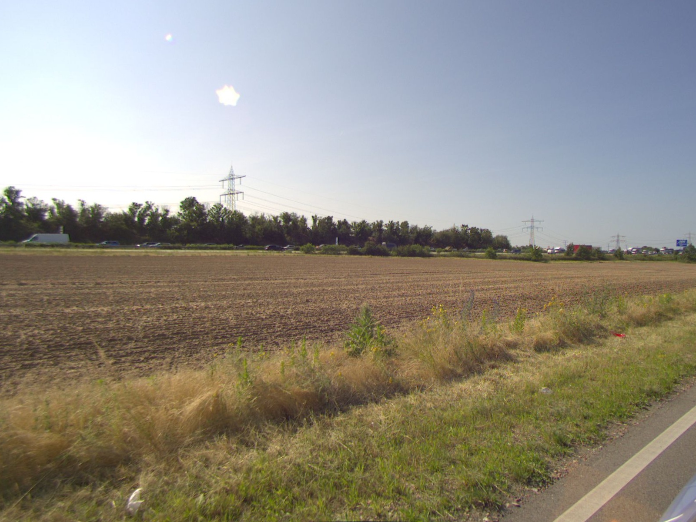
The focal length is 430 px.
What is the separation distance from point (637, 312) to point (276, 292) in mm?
12400

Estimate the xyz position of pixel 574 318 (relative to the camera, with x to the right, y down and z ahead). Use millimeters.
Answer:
(4247, 1034, 7939)

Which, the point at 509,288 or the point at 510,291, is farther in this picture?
the point at 509,288

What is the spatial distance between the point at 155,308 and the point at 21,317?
3.02 metres

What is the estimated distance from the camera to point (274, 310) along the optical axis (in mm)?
12516

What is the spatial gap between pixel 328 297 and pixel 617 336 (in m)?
9.93

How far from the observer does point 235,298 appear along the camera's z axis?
15.5m

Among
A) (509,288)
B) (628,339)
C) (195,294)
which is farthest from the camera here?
(509,288)

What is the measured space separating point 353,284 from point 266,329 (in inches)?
492

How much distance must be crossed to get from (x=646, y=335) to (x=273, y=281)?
62.1ft

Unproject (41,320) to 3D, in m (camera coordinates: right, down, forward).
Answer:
(-7.05, 1.33, 10.28)

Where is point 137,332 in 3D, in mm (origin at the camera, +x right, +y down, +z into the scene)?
(-4285, 1420, 9036)

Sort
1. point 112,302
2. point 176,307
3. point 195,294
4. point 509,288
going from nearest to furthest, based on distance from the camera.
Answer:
point 176,307
point 112,302
point 195,294
point 509,288

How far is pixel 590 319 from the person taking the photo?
8.93m

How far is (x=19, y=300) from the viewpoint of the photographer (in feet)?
44.1

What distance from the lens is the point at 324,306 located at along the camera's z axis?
1317cm

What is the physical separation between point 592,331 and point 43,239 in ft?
305

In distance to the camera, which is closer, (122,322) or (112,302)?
(122,322)

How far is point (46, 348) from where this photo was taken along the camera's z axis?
789cm

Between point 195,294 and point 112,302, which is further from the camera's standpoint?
point 195,294

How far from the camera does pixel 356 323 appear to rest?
10.8 meters

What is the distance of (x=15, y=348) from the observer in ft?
25.4

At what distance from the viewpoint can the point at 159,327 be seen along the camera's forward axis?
9.71m
